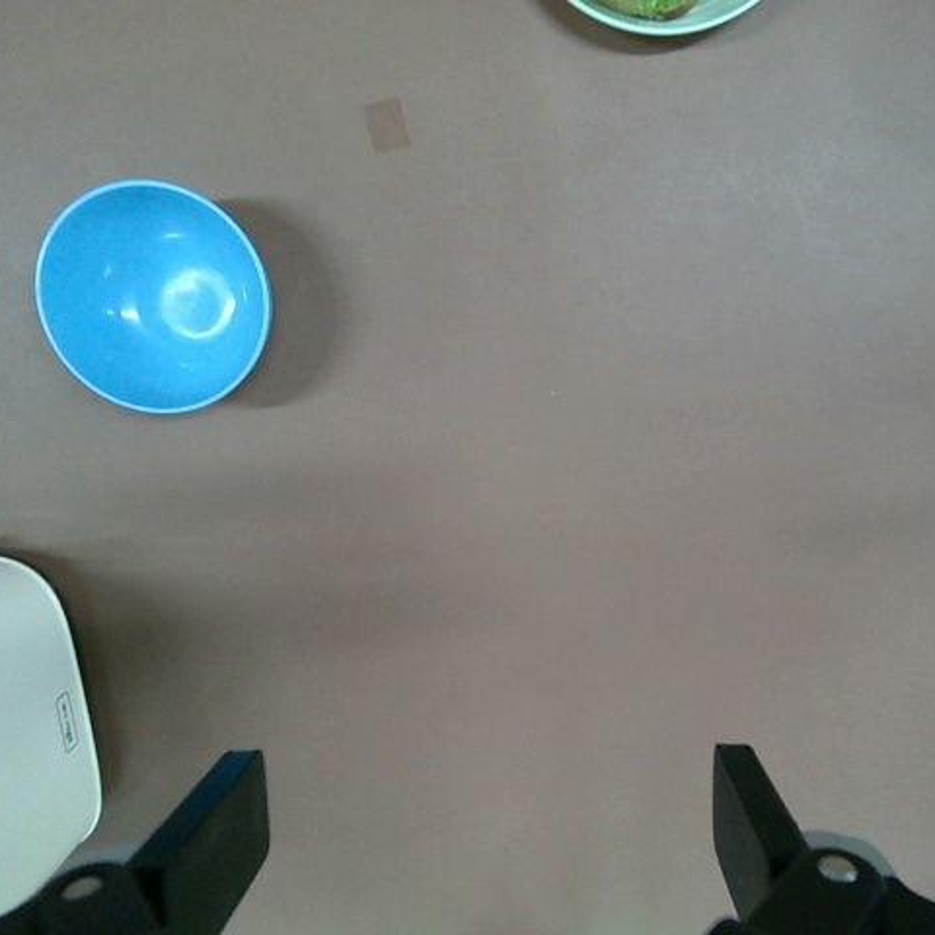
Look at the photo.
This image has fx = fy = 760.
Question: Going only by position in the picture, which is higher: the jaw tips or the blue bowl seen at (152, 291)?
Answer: the blue bowl seen at (152, 291)

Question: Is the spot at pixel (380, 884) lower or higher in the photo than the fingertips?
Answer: lower

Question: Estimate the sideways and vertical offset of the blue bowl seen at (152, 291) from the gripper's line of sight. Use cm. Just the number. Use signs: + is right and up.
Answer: [-23.9, 15.2]

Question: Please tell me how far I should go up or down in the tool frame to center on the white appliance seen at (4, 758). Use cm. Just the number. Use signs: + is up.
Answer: -13.2

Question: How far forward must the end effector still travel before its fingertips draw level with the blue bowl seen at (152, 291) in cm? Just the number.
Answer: 32.9

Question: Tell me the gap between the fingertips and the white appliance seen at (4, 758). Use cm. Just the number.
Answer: 43.6

